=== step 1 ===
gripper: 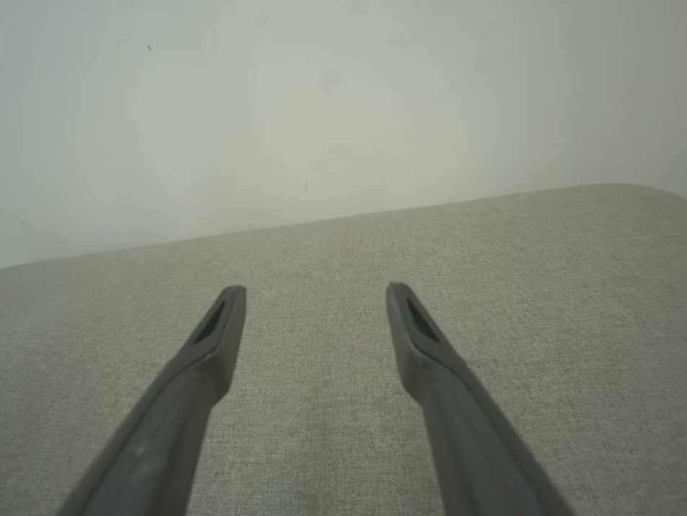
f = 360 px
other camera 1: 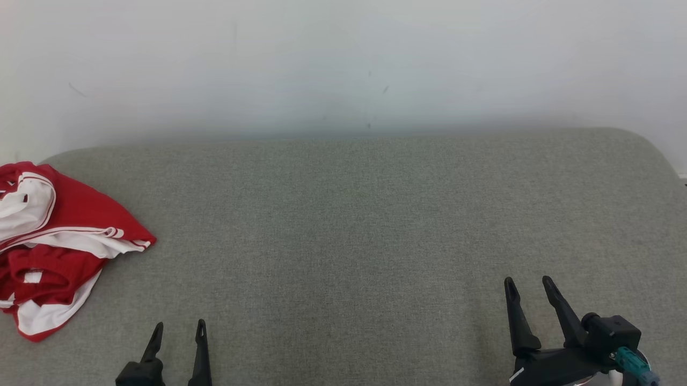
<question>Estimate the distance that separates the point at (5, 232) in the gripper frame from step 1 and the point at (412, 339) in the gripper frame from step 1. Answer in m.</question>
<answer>0.917 m or so.</answer>
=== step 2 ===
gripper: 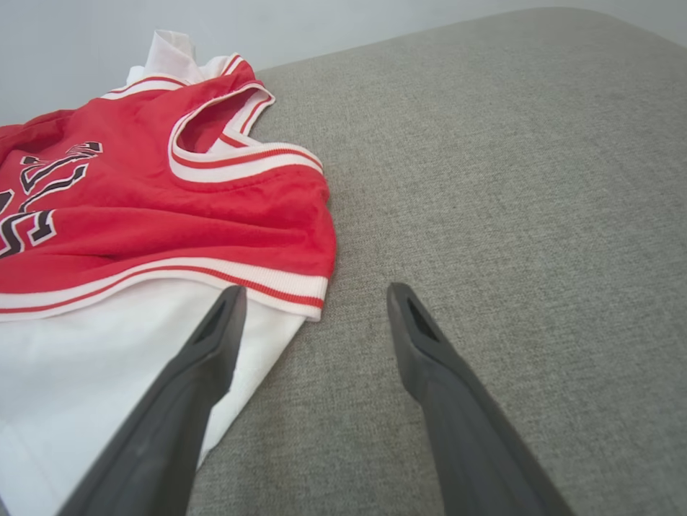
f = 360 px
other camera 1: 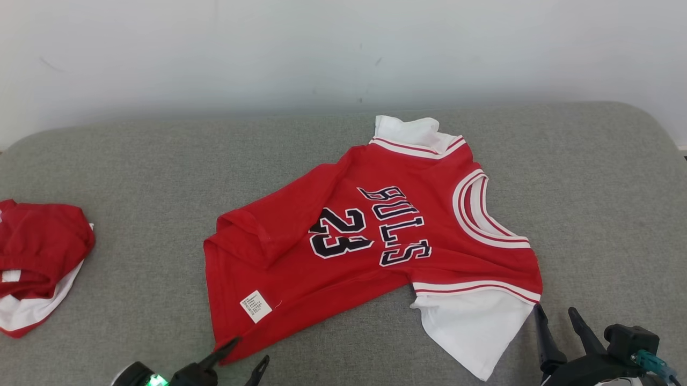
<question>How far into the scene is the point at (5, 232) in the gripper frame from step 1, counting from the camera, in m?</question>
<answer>I'd say 0.673 m.</answer>
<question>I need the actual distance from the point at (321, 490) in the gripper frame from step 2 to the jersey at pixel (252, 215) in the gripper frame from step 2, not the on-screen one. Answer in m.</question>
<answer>0.110 m or so.</answer>
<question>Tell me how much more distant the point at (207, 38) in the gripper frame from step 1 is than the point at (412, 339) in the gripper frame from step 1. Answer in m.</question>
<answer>I'd say 0.423 m.</answer>
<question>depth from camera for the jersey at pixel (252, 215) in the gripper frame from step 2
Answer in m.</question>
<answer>Around 0.157 m.</answer>
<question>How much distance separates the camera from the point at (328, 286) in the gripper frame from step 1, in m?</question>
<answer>That's 0.298 m.</answer>
